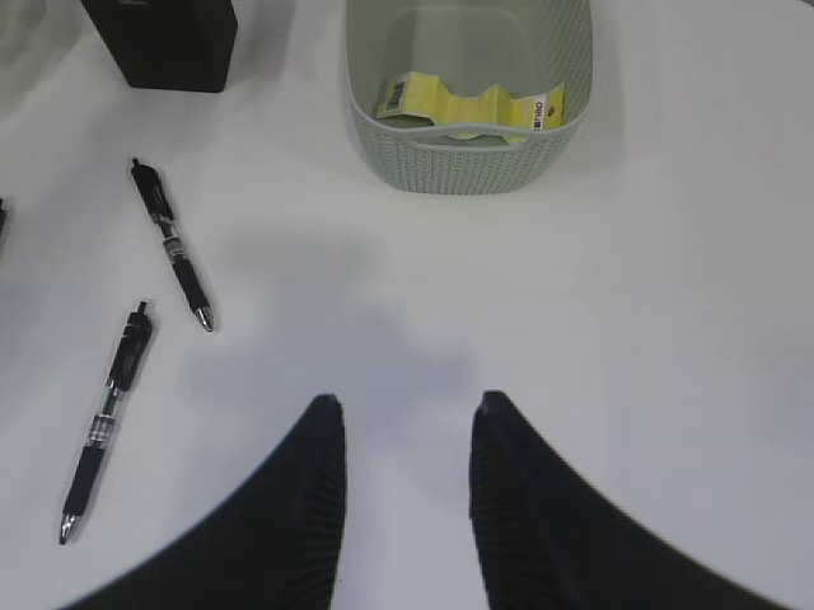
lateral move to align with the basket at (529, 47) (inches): right 4.2
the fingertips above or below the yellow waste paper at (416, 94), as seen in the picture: below
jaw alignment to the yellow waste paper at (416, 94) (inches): right 0.6, up 0.3
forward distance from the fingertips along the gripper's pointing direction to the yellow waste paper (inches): 14.7
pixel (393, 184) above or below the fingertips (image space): above
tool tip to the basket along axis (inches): 16.8
